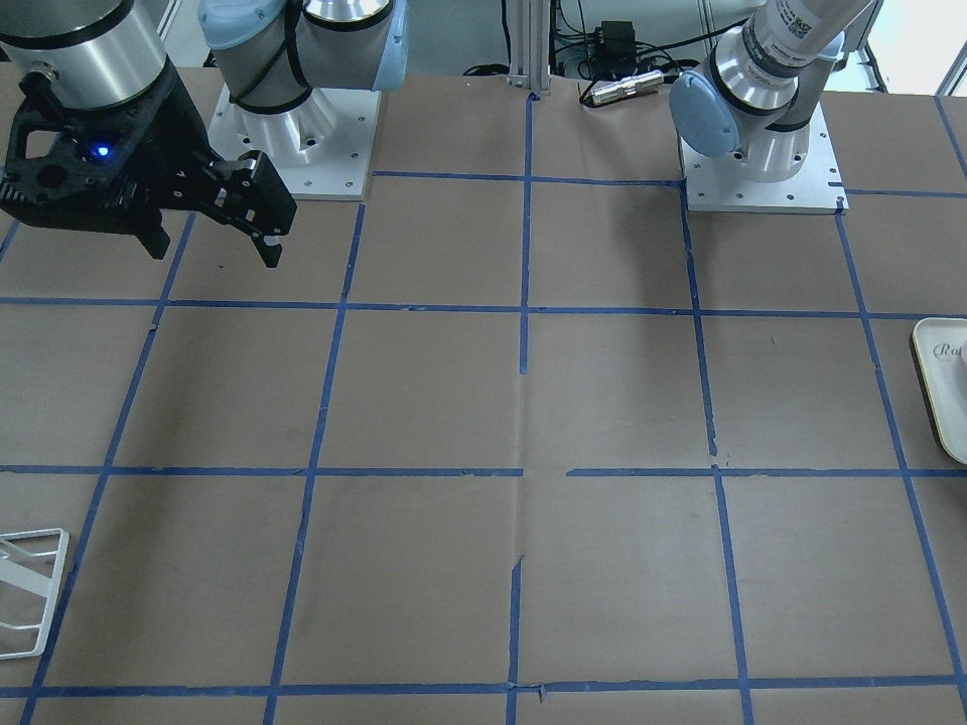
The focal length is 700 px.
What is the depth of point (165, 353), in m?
0.910
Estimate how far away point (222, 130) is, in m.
1.098
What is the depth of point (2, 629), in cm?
73.1
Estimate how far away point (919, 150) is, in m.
1.160
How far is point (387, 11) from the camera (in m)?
0.900
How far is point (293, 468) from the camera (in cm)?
83.9
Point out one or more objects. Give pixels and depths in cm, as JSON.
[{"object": "silver metal cylinder", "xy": [626, 87], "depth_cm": 118.0}, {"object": "white wire rack", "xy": [32, 561], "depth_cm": 76.8}, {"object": "aluminium frame post", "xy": [529, 67], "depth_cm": 115.8}, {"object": "cream plastic tray", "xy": [954, 393], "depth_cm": 93.6}, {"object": "black power adapter", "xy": [614, 39], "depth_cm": 226.8}]
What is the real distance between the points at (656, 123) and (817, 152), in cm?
26.5
